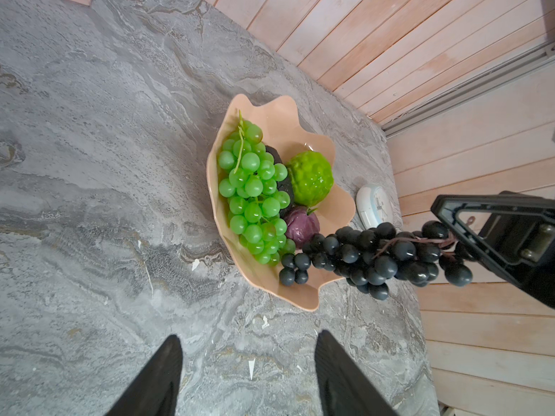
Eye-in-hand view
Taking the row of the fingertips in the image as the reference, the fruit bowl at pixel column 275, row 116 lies above it.
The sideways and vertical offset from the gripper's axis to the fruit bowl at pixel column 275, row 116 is 3.4 cm right and 4.5 cm up.
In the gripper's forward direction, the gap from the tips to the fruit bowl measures 26.6 cm.
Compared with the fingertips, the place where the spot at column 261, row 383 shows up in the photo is lower.
